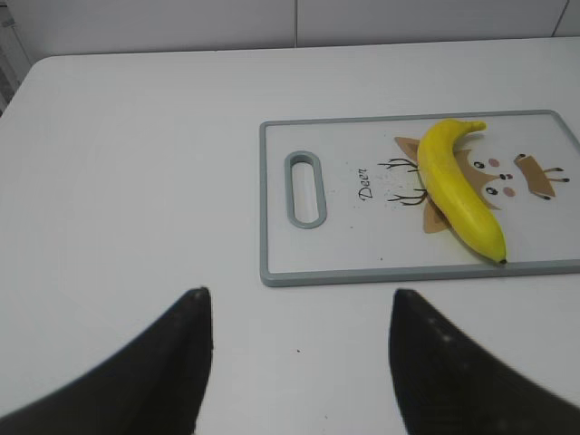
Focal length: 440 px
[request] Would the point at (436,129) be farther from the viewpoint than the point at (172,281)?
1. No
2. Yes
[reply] 2
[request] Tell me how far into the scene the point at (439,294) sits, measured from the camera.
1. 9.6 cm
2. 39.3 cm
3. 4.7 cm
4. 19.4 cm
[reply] 2
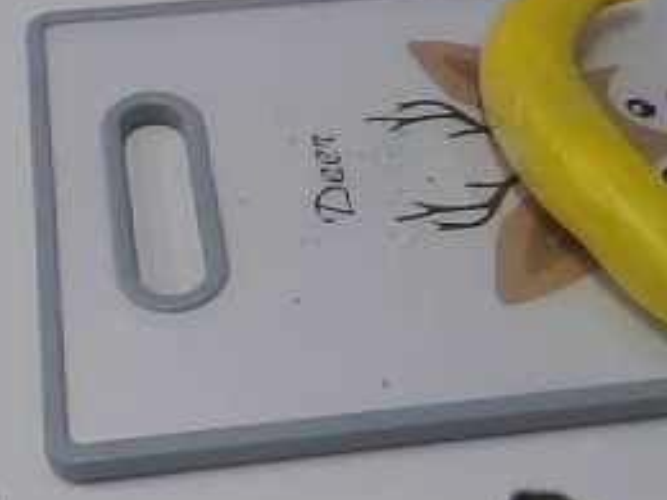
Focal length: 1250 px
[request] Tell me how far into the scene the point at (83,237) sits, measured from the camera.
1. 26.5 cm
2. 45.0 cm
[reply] 2
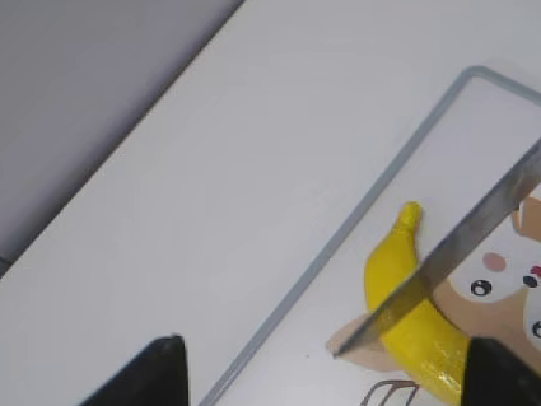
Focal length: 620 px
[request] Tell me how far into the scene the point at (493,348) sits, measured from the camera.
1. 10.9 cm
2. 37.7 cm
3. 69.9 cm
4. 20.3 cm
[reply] 1
